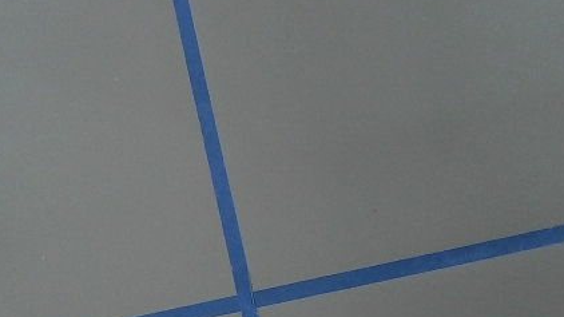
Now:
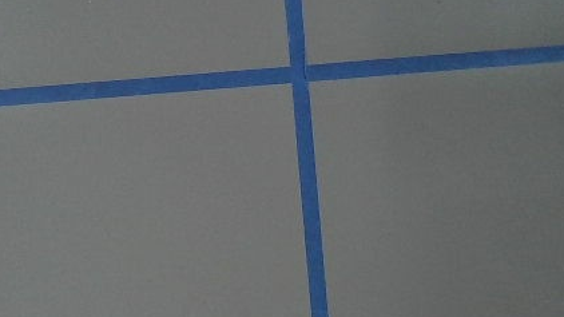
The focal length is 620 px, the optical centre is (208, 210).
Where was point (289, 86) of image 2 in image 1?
[239, 315]
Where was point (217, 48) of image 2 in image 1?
[165, 287]
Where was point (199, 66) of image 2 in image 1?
[151, 306]
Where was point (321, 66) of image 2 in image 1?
[267, 290]
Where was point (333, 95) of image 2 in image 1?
out of view
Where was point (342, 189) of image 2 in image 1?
out of view
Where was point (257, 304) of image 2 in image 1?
out of view
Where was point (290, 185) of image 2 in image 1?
out of view
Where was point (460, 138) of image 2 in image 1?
out of view
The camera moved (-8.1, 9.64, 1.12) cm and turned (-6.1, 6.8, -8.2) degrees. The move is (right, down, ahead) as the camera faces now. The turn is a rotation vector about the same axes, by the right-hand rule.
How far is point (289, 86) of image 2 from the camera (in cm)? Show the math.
Same point in image 1: (239, 315)
Lens distortion: small
Corrected for the turn = (239, 315) rotated by (6.1, -6.8, 8.2) degrees = (155, 246)
Parallax in y = 246 - 86 = 160 px
Pixels from centre = 246 - 210 = 36 px
Depth = (focal length · move down - pixels from centre · move ahead) / parallax = (620 · 9.64 - 36 · 1.12) / 160 = (5976.8 - 40.32) / 160 = 5936.48 / 160 = 37.1 cm
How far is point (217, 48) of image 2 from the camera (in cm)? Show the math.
Same point in image 1: (165, 287)
Lens distortion: small
Corrected for the turn = (165, 287) rotated by (6.1, -6.8, 8.2) degrees = (85, 209)
Parallax in y = 209 - 48 = 161 px
Pixels from centre = 209 - 210 = -1 px
Depth = (focal length · move down - pixels from centre · move ahead) / parallax = (620 · 9.64 - (-1) · 1.12) / 161 = (5976.8 - (-1.12)) / 161 = 5977.92 / 161 = 37.1 cm
